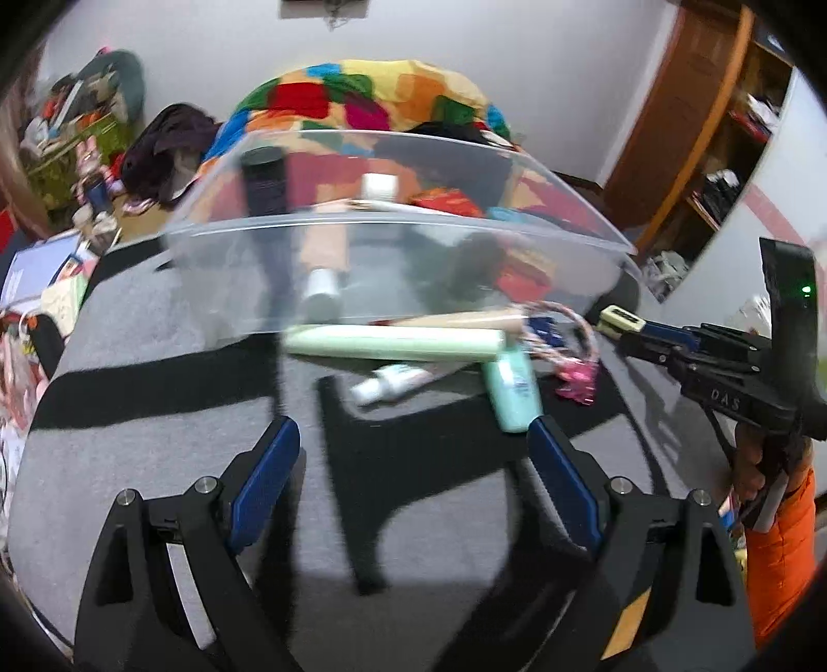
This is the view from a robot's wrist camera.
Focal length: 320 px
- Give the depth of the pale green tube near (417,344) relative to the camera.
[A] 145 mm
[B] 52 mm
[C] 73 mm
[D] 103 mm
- [A]
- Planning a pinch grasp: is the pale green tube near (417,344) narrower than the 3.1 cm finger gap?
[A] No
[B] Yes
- [B]
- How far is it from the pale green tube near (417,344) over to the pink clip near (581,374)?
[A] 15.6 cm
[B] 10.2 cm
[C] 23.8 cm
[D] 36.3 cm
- [B]
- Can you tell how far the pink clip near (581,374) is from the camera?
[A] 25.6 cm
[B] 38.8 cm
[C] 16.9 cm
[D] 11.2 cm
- [C]
